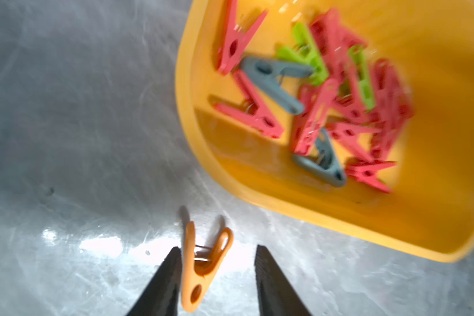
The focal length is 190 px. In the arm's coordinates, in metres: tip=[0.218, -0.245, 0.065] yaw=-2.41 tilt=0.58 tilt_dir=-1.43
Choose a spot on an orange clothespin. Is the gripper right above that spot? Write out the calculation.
Orange clothespin: at (196, 271)
Spot straight below the gripper: (198, 219)
Error right in the picture ≈ -0.003 m
Error up in the picture ≈ -0.029 m
Picture right, in the arm's axes = (cos(yaw), sin(yaw)) = (cos(-2.41), sin(-2.41)) = (-0.744, -0.668)
Picture up, in the arm's axes = (-sin(yaw), cos(yaw)) = (0.668, -0.744)
Move = error right · picture right + error up · picture up = -0.003 · (-0.744, -0.668) + (-0.029) · (0.668, -0.744) = (-0.017, 0.024) m
New position = tip + move = (0.218, -0.245) + (-0.017, 0.024) = (0.201, -0.221) m
Length of the move = √((-0.017)² + 0.024²) = 0.029 m
Lined up (within 0.02 m)? 0.029 ≥ 0.02, so no
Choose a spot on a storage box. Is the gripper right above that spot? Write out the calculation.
Storage box: at (448, 122)
Spot straight below the gripper: (198, 219)
Error right in the picture ≈ 0.203 m
Error up in the picture ≈ 0.069 m
Picture right, in the arm's axes = (cos(yaw), sin(yaw)) = (cos(-2.41), sin(-2.41)) = (-0.744, -0.668)
Picture up, in the arm's axes = (-sin(yaw), cos(yaw)) = (0.668, -0.744)
Move = error right · picture right + error up · picture up = 0.203 · (-0.744, -0.668) + 0.069 · (0.668, -0.744) = (-0.105, -0.187) m
New position = tip + move = (0.218, -0.245) + (-0.105, -0.187) = (0.113, -0.432) m
Length of the move = √((-0.105)² + (-0.187)²) = 0.214 m
Lined up (within 0.02 m)? 0.214 ≥ 0.02, so no
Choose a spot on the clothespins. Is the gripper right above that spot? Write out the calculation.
Clothespins: at (313, 107)
Spot straight below the gripper: (198, 219)
Error right in the picture ≈ 0.084 m
Error up in the picture ≈ 0.078 m
Picture right, in the arm's axes = (cos(yaw), sin(yaw)) = (cos(-2.41), sin(-2.41)) = (-0.744, -0.668)
Picture up, in the arm's axes = (-sin(yaw), cos(yaw)) = (0.668, -0.744)
Move = error right · picture right + error up · picture up = 0.084 · (-0.744, -0.668) + 0.078 · (0.668, -0.744) = (-0.010, -0.114) m
New position = tip + move = (0.218, -0.245) + (-0.010, -0.114) = (0.208, -0.359) m
Length of the move = √((-0.010)² + (-0.114)²) = 0.114 m
Lined up (within 0.02 m)? 0.114 ≥ 0.02, so no
